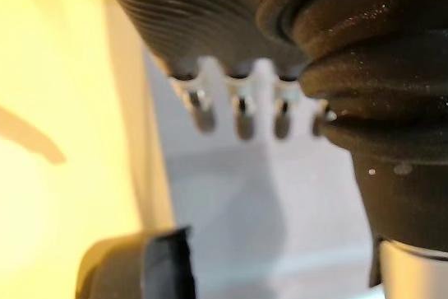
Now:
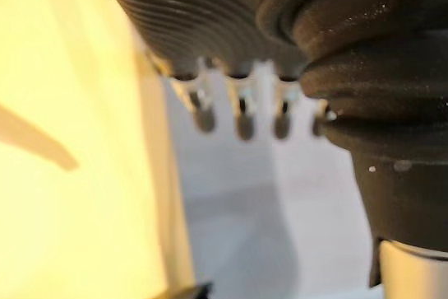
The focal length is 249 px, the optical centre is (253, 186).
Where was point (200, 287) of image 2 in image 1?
[177, 229]
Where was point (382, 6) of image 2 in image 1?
on the gripper
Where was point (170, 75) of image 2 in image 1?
on the gripper
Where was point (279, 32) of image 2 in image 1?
on the gripper
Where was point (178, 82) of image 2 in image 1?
on the gripper
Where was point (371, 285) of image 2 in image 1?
on the gripper
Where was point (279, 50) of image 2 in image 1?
on the gripper
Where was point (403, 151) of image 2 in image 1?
on the gripper
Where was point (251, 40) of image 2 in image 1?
on the gripper
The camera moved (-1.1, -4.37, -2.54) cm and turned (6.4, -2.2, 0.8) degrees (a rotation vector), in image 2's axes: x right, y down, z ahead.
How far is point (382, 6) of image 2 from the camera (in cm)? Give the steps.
Match in image 1: it moves with the camera, so can't triangulate
Estimated depth ≈ 5.3 cm
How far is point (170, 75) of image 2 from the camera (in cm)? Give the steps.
Match in image 1: it moves with the camera, so can't triangulate
Estimated depth ≈ 10.6 cm
